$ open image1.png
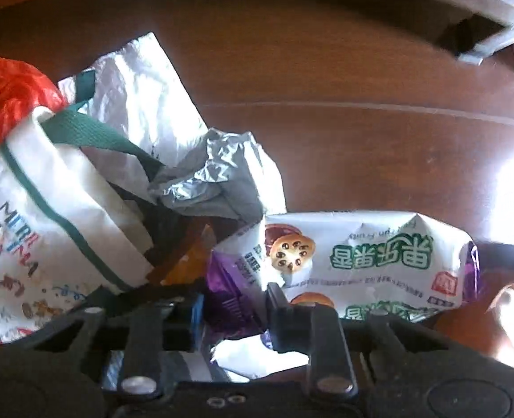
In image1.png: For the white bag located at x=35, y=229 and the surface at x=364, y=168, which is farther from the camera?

The surface at x=364, y=168

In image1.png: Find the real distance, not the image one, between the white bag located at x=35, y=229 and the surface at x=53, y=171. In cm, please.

Approximately 3.3 centimetres

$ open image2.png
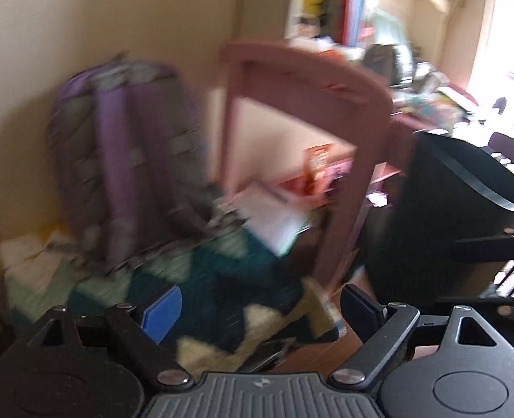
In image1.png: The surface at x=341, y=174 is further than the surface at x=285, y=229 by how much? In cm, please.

Approximately 6.7 centimetres

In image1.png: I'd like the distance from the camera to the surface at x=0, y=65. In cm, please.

Approximately 18.6 centimetres

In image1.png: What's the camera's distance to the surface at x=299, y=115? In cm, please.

Approximately 22.6 centimetres

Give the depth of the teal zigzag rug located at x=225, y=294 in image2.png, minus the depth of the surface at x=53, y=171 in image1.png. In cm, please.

43.1 centimetres

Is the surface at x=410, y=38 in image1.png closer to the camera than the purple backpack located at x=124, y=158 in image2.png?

Yes

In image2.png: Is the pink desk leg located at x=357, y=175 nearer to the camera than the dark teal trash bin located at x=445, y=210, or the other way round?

The dark teal trash bin

